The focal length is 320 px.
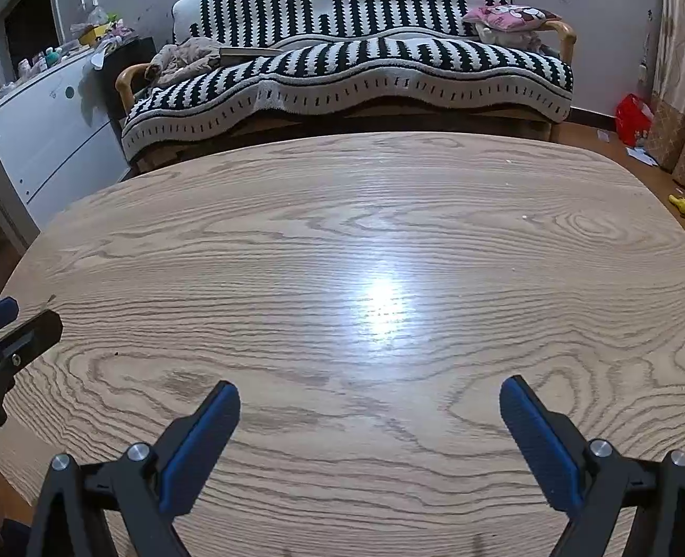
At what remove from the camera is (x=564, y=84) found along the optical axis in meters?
0.746

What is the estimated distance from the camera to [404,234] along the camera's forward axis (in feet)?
0.928

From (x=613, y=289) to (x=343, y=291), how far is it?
0.792ft

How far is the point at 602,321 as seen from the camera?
194 millimetres

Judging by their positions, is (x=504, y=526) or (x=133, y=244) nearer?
(x=504, y=526)

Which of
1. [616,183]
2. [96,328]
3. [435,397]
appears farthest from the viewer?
[616,183]

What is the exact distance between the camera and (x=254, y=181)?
1.260 ft

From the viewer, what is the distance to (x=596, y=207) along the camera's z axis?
0.284 meters

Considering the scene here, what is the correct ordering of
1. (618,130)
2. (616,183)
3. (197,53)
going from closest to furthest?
(616,183) < (197,53) < (618,130)

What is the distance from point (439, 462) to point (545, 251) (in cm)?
20.7

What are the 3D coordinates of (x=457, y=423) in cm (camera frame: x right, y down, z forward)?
(6.8, 8.7, 17.0)

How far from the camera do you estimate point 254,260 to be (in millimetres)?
286

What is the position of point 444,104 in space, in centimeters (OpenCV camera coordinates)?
(30.5, -54.9, 86.4)

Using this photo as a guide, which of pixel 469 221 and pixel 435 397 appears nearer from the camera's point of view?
pixel 435 397

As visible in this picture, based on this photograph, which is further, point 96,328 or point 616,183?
point 616,183

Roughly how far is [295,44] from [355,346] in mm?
1401

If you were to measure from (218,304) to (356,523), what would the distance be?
196mm

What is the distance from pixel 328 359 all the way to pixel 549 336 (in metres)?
0.161

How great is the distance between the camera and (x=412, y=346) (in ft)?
0.688

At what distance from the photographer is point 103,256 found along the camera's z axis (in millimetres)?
341

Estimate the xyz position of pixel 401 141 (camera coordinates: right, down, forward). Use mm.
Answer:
(77, -189, 408)

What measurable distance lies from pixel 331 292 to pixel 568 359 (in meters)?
0.187

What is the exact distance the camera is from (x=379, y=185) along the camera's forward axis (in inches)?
13.36
